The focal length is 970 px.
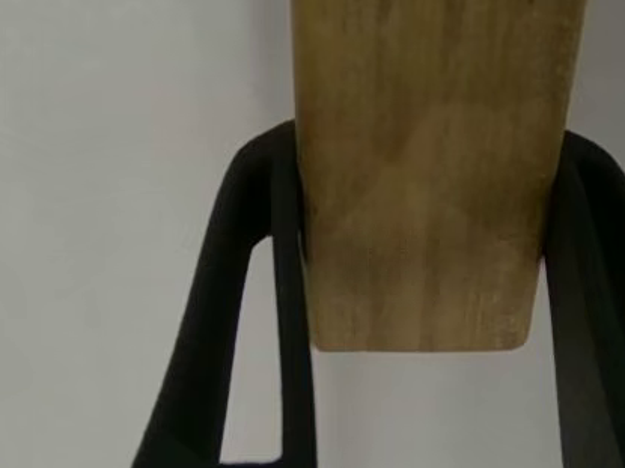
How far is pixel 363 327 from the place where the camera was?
4.90 inches

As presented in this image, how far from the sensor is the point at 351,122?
105 millimetres

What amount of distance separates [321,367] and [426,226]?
7.3cm

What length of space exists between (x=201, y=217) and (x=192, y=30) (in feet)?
0.112

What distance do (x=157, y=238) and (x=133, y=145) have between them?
19 mm

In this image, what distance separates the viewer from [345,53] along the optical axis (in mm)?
99

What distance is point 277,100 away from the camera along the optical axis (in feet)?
0.492

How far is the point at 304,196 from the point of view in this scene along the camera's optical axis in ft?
0.369

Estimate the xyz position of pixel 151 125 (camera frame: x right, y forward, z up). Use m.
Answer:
(-0.026, 0.156, 0.017)

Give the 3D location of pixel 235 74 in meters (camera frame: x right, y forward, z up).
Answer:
(-0.012, 0.149, 0.024)

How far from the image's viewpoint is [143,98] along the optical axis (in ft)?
0.504

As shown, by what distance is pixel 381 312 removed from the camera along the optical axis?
123mm

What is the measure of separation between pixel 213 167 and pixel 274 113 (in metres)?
0.015

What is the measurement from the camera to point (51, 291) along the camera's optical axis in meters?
0.180

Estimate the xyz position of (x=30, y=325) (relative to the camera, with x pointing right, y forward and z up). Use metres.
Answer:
(-0.053, 0.186, -0.017)

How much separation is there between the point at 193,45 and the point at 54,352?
7.3cm

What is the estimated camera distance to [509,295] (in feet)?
0.393
